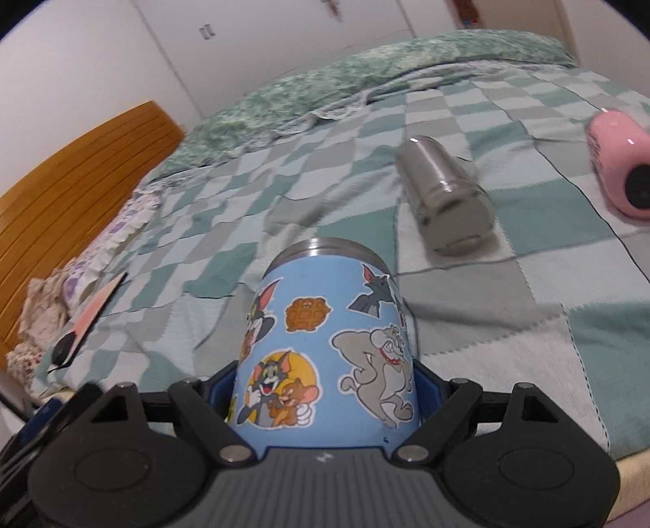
As far as I can tell, the blue cartoon-sticker cup at (325, 345) is 0.09m from the camera.
In this image, the depth of the steel cup at (443, 203) is roughly 0.20m.
The distance of the blue cartoon-sticker cup at (325, 345) from the spot at pixel (362, 427) is about 0.03m.
Out of the spot at pixel (181, 167) and the spot at pixel (513, 306), the one further from the camera is the spot at pixel (181, 167).
